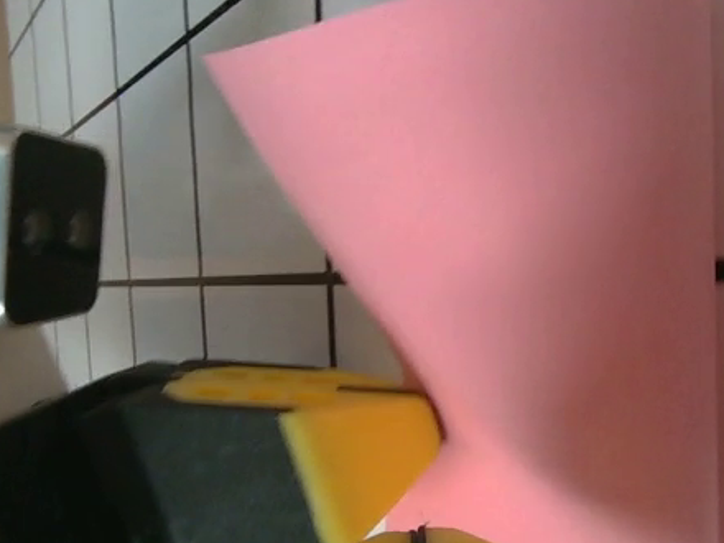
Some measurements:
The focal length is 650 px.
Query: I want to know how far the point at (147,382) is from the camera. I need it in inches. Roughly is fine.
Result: roughly 6 inches
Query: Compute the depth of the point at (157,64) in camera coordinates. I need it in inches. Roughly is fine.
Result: roughly 12 inches
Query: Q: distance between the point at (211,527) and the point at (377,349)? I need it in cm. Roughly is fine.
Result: roughly 7 centimeters
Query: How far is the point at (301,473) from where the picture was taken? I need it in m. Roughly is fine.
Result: roughly 0.13 meters
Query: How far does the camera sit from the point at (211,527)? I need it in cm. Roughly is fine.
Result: roughly 14 centimeters
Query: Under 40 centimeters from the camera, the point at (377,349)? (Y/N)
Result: Y
